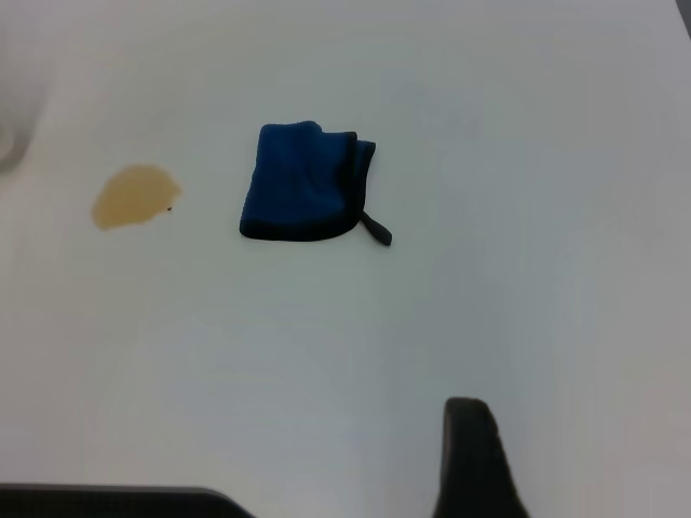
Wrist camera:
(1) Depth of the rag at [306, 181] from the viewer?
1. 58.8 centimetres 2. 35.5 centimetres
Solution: 1. 58.8 centimetres
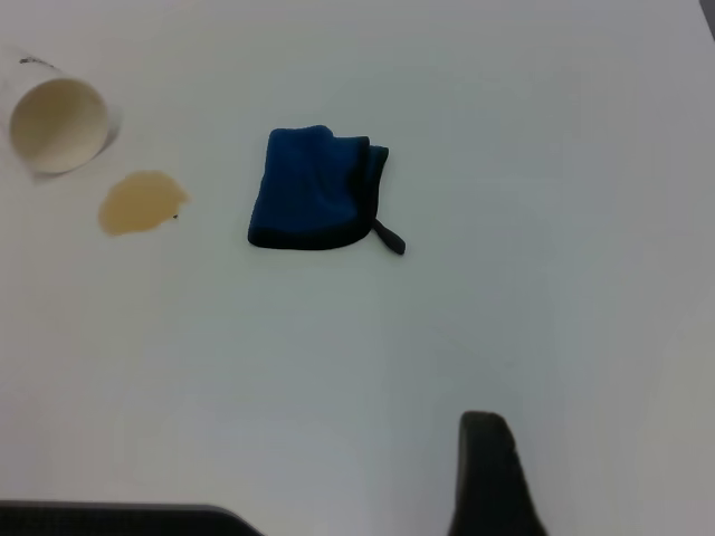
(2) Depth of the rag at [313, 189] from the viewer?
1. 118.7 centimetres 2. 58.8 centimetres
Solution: 2. 58.8 centimetres
